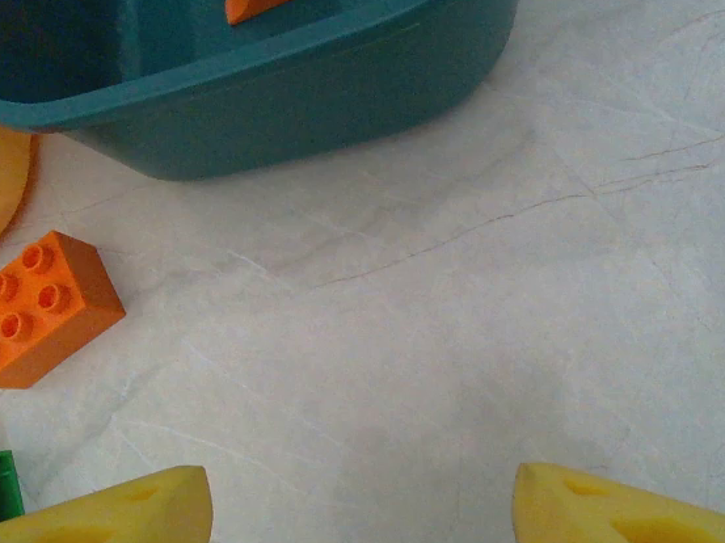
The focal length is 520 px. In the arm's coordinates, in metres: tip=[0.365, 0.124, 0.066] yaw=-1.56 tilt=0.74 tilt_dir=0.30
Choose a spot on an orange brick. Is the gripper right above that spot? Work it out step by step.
Orange brick: pixel (34, 310)
Spot straight below the gripper: (408, 467)
Gap right in the picture ≈ -0.116 m
Gap up in the picture ≈ 0.048 m
Picture right, in the arm's axes = (cos(yaw), sin(yaw)) = (cos(-1.56), sin(-1.56)) = (0.011, -1.000)
Picture up, in the arm's axes = (-sin(yaw), cos(yaw)) = (1.000, 0.011)
Move = gap right × picture right + gap up × picture up = -0.116 × (0.011, -1.000) + 0.048 × (1.000, 0.011) = (0.047, 0.117) m
New position = tip + move = (0.365, 0.124) + (0.047, 0.117) = (0.412, 0.241) m
Length of the move = √(0.047² + 0.117²) = 0.126 m
Lined up (within 0.02 m)? 0.126 ≥ 0.02, so no
